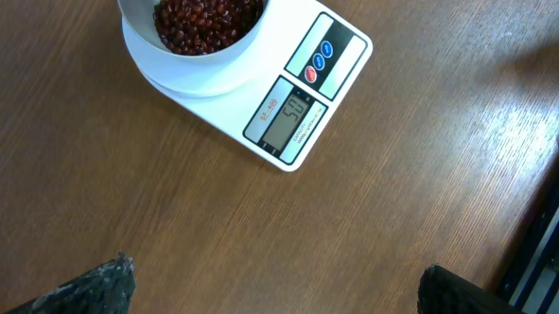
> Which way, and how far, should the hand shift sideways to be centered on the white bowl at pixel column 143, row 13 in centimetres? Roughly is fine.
Left by 12 cm
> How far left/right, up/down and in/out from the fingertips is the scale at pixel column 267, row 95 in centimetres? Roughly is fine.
Left by 1 cm, up by 1 cm, forward by 22 cm
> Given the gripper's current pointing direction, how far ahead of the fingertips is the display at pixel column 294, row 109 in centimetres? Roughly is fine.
22 cm
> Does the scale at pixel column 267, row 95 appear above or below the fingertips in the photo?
Above
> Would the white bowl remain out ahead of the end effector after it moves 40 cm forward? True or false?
False
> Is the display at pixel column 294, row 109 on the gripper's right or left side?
Right
